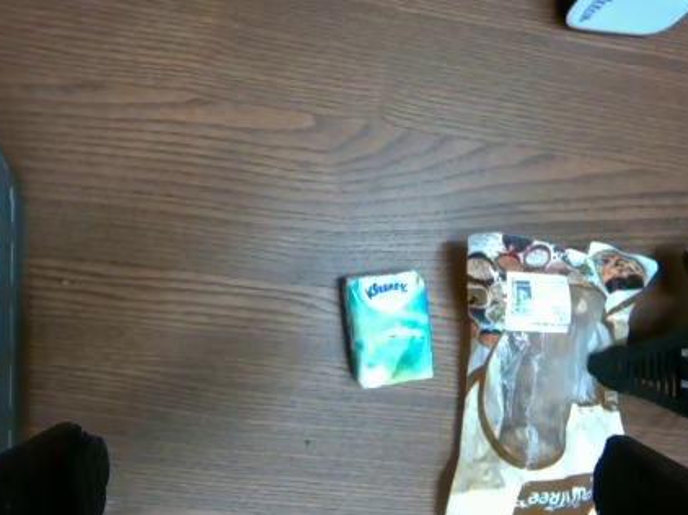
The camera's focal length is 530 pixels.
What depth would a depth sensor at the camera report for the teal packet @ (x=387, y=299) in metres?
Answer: It's roughly 0.358 m from the lens.
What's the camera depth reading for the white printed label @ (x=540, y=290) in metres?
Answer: About 0.384 m from the camera.
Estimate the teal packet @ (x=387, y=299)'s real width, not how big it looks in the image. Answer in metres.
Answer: Approximately 0.053 m.
